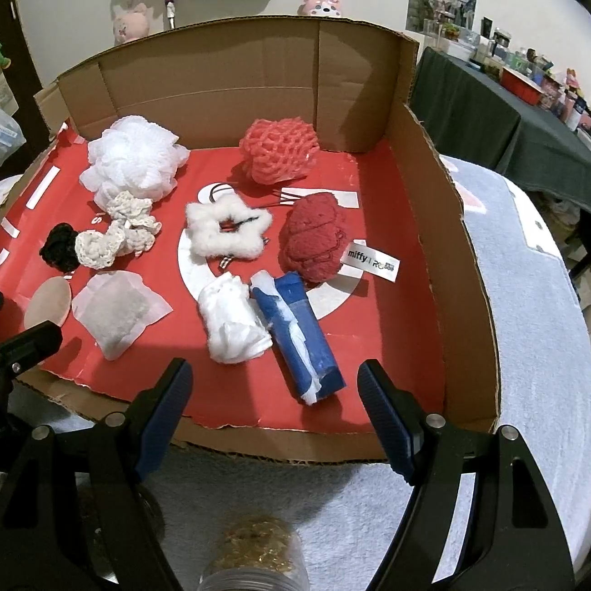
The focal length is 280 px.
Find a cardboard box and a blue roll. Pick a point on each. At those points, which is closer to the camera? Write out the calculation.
Cardboard box: at (206, 81), depth ≈ 20.0 cm
Blue roll: at (281, 298), depth ≈ 15.4 cm
Compare the depths: 15.4 < 20.0
Answer: blue roll
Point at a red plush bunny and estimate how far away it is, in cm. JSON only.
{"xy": [317, 234], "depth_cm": 16.1}
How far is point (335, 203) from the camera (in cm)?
17.9
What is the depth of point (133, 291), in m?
0.167
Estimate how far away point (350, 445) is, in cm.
10.7
